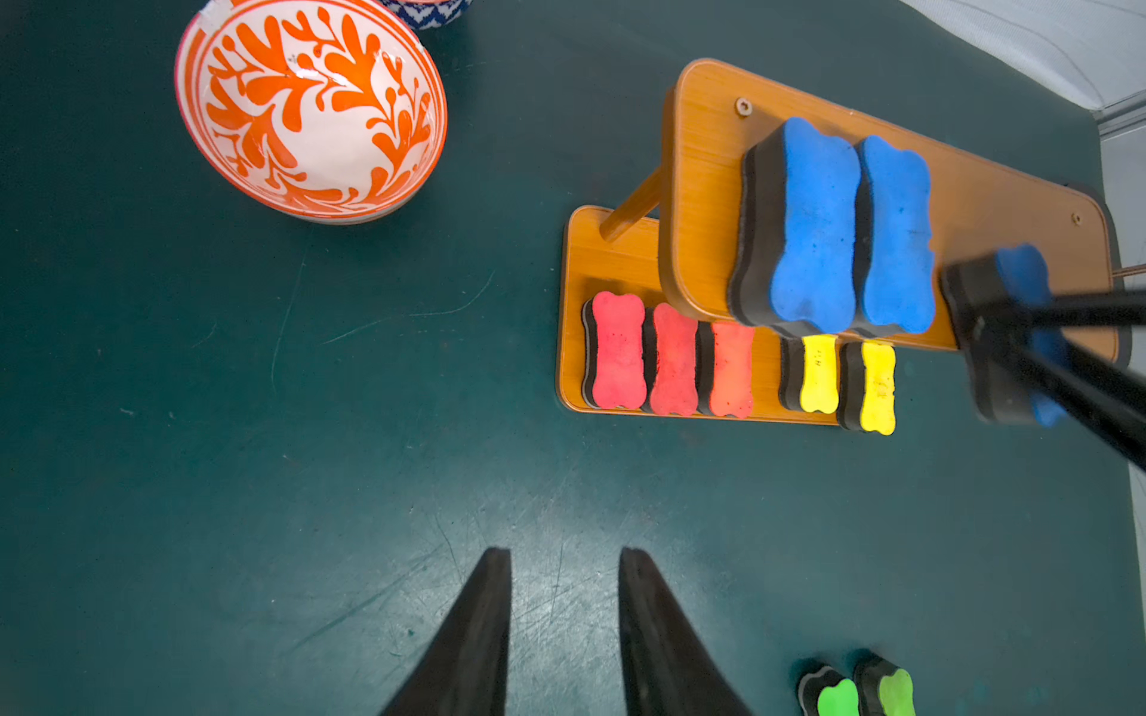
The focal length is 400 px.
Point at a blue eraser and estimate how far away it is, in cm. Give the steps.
Location: (893, 202)
Endpoints: (894, 334), (898, 150)
Size in the image = sqrt((898 - 894)^2 + (334 - 150)^2) = 184 px
Physical size ≈ 6.8 cm
Distance from the camera = focal length * physical size / size in the image = 400 * 6.8 / 184 = 14.8 cm
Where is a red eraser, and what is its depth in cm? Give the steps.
Location: (610, 314)
Endpoints: (613, 294), (614, 408)
Size in the image = sqrt((614 - 613)^2 + (408 - 294)^2) = 114 px
Physical size ≈ 6.9 cm
Distance from the camera = focal length * physical size / size in the image = 400 * 6.9 / 114 = 24.2 cm
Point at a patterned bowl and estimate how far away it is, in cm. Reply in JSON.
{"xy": [308, 83], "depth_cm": 22.1}
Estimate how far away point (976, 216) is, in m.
0.20
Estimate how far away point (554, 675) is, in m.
0.25
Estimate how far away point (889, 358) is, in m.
0.33
